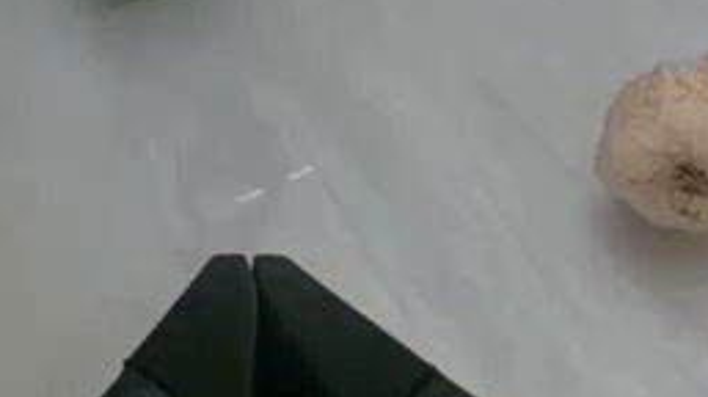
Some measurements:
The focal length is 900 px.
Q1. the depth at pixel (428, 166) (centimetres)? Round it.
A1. 28 cm

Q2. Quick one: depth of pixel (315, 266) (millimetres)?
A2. 263 mm

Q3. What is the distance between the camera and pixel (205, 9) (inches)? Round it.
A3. 14 in

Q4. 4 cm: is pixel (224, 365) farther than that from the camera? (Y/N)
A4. Y

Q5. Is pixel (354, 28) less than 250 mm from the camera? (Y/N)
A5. N

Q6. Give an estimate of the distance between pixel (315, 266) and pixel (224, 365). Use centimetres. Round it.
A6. 19 cm

